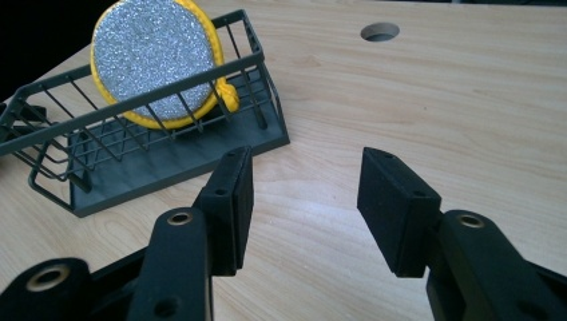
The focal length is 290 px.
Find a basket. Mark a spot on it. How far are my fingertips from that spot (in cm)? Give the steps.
Where the fingertips would meet: pixel (306, 177), depth ~ 11.2 cm
Basket: pixel (103, 161), depth ~ 28.1 cm
Ahead = object depth - fingertip depth = 28.1 - 11.2 = 16.9 cm
Right of the fingertips ~ -18.3 cm
Down from the fingertips ~ -0.6 cm
Straight-line distance = sqrt(ahead**2 + right**2 + down**2) = sqrt(16.9**2 + (-18.3)**2 + (-0.6)**2) = 24.9 cm
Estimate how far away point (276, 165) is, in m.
0.282
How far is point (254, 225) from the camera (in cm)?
24.6
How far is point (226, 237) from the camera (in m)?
0.075
